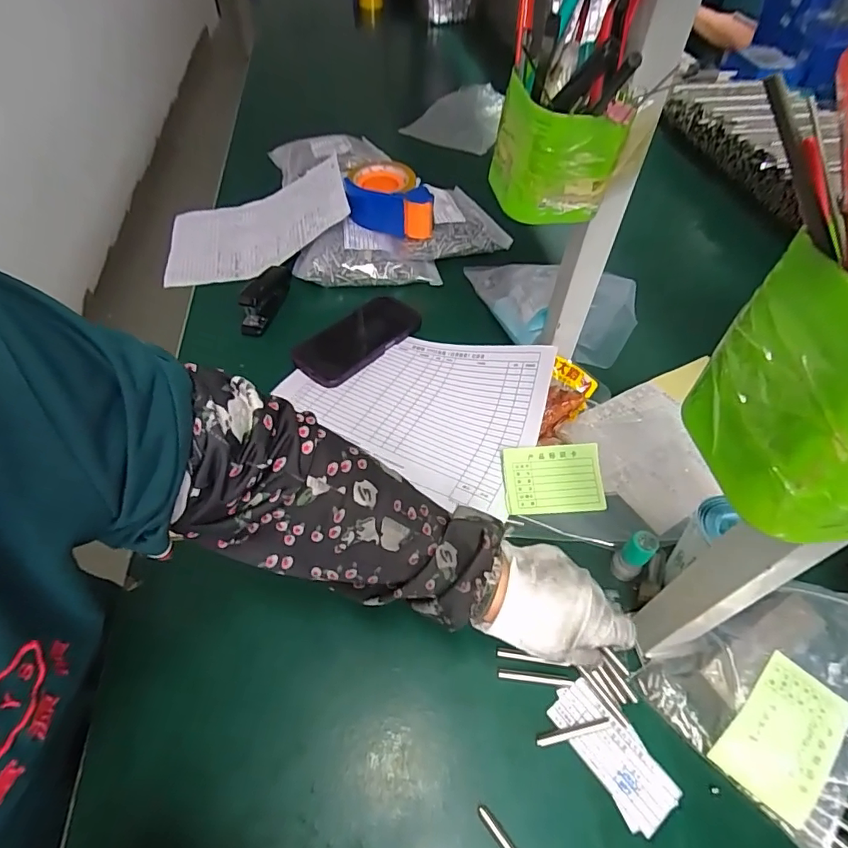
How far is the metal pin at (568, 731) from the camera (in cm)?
37.3
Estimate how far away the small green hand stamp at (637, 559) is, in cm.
42.7
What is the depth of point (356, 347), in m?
0.63
